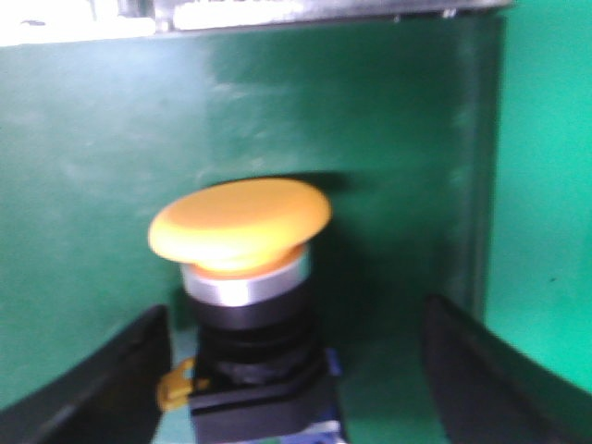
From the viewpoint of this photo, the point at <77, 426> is 6.9 centimetres away.
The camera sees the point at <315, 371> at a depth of 10.4 centimetres.
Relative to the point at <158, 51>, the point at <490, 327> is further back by 4.7 centimetres.
